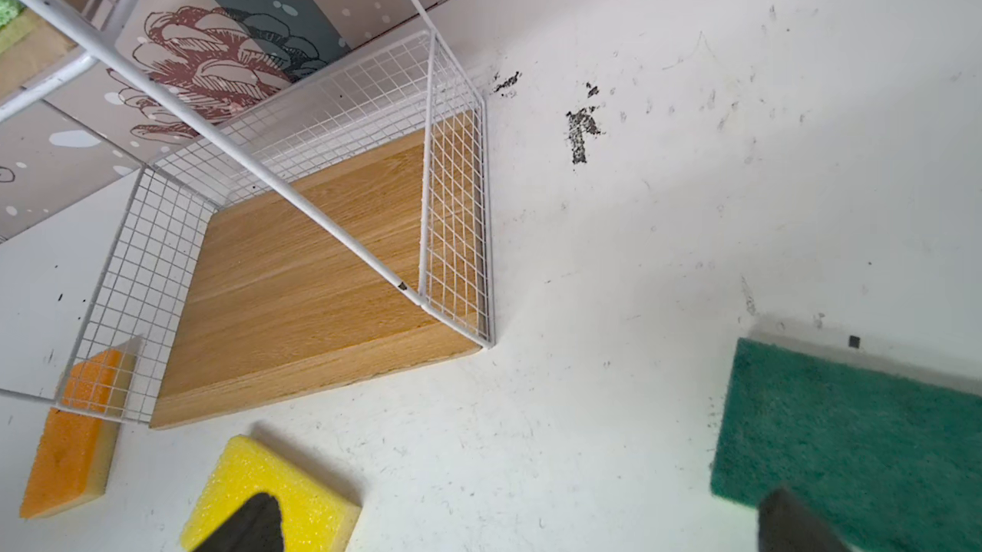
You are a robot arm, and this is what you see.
the green sponge at pixel column 900, row 477 horizontal side vs hand = Right.
the green sponge at pixel column 900, row 477 z distance from camera = 0.204 m.
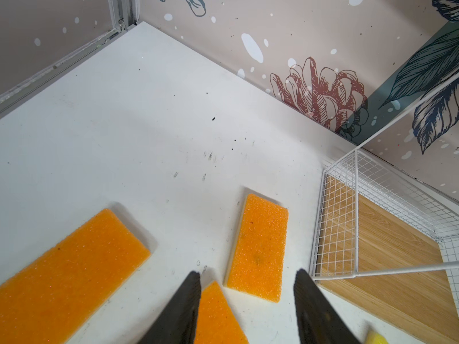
the orange sponge at pixel column 219, row 315 horizontal side vs hand = Left.
the orange sponge at pixel column 219, row 315 z distance from camera = 0.206 m.
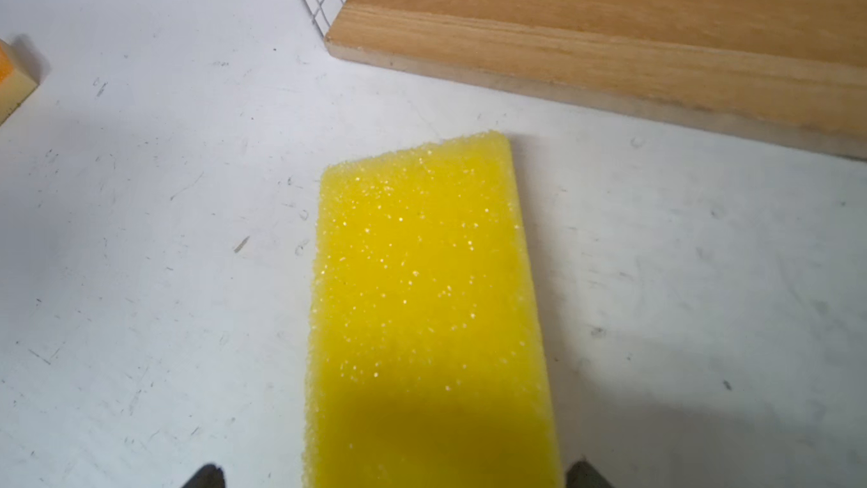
the yellow sponge horizontal side vs hand = Right.
the yellow sponge z distance from camera = 0.115 m.
